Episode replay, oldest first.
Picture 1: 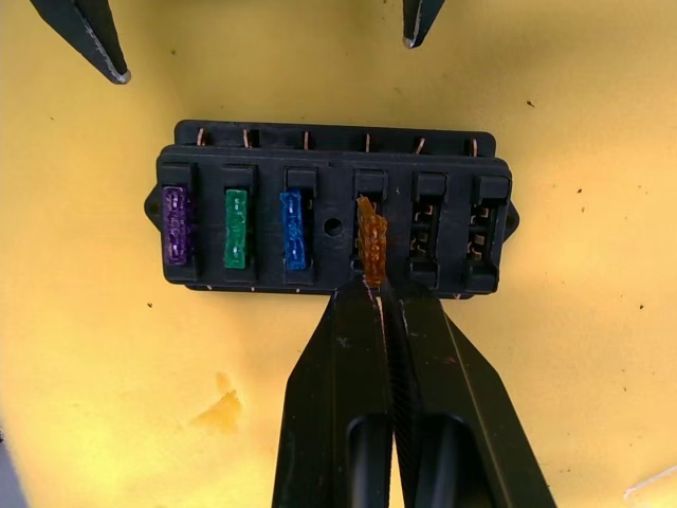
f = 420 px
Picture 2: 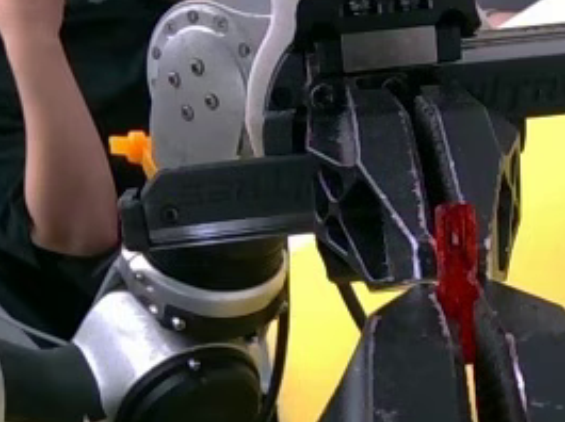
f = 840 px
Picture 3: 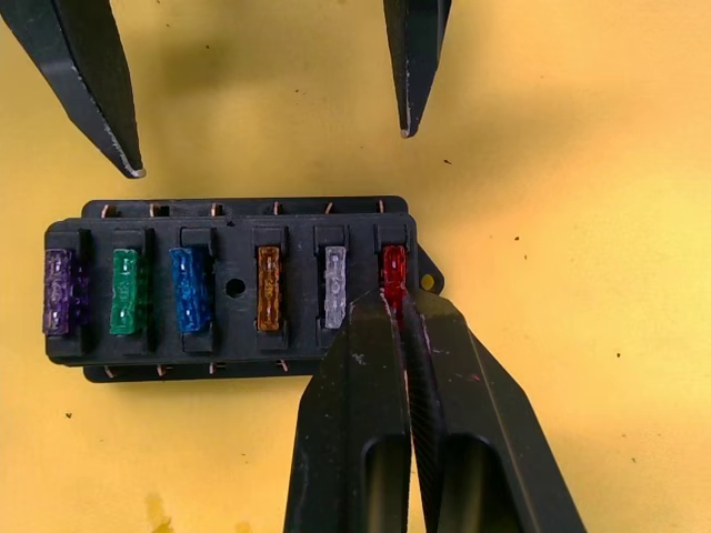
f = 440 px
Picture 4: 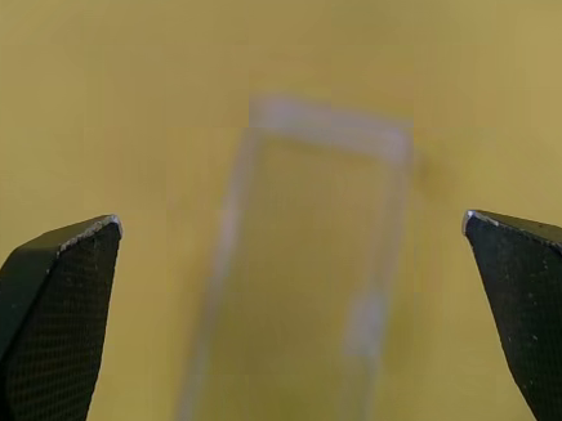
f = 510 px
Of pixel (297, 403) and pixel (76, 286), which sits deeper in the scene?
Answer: pixel (297, 403)
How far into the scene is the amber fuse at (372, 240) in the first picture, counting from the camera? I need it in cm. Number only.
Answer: 10.6
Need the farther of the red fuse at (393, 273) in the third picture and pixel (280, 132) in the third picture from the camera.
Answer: pixel (280, 132) in the third picture
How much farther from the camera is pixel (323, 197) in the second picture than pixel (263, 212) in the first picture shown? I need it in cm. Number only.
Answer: 4.3
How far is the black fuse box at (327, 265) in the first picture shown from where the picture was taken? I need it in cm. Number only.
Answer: 11.5
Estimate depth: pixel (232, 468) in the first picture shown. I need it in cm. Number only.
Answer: 16.0
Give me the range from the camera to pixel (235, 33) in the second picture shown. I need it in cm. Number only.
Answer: 27.1
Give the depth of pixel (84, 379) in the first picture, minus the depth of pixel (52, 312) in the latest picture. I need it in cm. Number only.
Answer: 8.1
